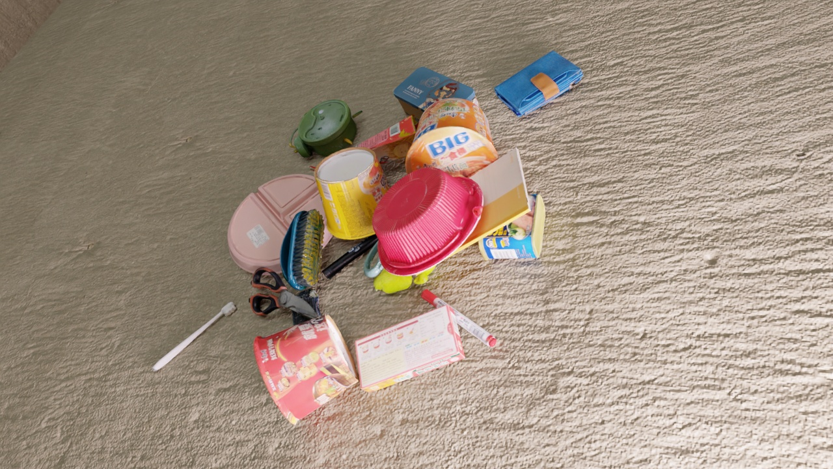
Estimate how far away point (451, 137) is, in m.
0.94
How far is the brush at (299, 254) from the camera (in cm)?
102.1
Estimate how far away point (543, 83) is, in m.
1.05
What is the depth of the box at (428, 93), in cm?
113.5
